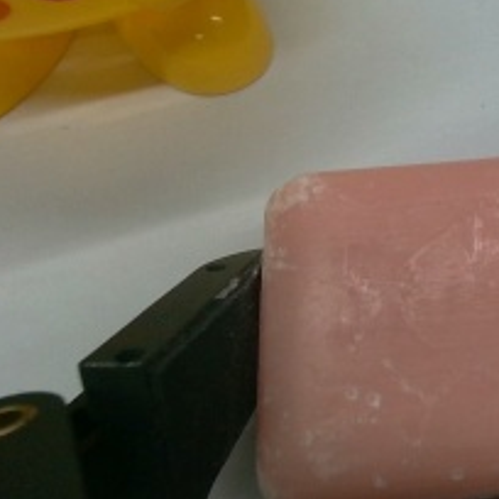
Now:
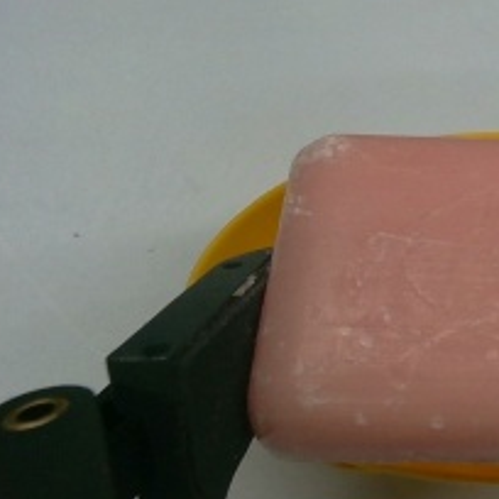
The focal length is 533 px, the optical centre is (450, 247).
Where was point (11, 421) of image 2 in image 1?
on the gripper
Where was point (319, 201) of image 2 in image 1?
moved
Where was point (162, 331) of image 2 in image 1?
on the gripper
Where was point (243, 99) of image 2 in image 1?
out of view
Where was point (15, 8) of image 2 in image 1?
out of view
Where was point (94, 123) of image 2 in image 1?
out of view
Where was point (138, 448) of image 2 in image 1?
on the gripper
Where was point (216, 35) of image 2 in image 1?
out of view
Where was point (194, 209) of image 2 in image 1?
out of view
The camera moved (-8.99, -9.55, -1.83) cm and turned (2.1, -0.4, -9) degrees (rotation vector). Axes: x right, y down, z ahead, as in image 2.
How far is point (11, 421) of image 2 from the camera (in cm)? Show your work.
In image 1: it moves with the camera, so can't triangulate
Depth ~ 5.9 cm
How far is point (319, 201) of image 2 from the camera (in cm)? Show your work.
In image 1: it moved, so can't triangulate
Depth ~ 8.1 cm
